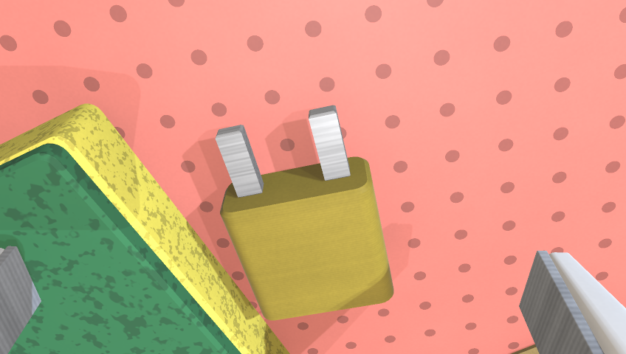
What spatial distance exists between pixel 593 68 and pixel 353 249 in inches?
2.78

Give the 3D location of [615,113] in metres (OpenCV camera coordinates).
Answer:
(0.074, -0.015, 0.120)

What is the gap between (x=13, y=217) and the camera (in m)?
0.104

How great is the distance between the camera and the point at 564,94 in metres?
0.117

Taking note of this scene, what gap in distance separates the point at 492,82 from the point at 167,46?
2.98 inches

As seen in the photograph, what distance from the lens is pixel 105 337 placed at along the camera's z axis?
12.5 cm

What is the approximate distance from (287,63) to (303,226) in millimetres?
39

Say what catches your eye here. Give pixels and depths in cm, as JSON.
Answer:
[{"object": "charger", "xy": [306, 226], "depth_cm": 11.8}, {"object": "sponge", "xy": [113, 251], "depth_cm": 10.9}]

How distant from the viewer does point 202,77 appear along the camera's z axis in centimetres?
11.5

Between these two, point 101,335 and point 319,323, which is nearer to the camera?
point 101,335

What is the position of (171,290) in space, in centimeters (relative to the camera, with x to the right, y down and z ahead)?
(-3.4, 2.7, 11.7)

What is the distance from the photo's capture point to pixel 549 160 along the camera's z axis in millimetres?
127

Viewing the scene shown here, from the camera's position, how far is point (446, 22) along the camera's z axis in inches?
4.25

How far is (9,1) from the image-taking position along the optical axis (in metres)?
0.105

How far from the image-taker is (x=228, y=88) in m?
0.116

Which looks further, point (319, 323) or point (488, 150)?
point (319, 323)

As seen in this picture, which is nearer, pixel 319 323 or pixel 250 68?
pixel 250 68

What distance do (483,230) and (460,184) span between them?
1.8 centimetres
